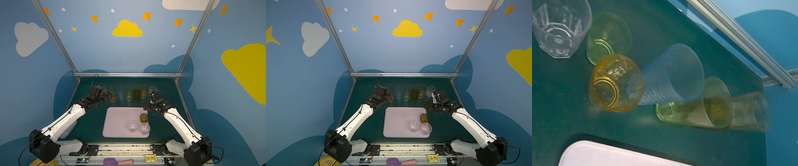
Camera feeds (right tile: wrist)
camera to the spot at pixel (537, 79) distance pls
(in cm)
19.9

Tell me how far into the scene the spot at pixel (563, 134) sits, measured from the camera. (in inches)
8.1

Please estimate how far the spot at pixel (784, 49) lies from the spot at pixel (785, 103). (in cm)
23.6

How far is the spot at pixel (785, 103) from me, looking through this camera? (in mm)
725

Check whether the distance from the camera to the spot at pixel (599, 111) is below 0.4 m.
Yes.

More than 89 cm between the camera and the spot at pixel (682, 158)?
No.

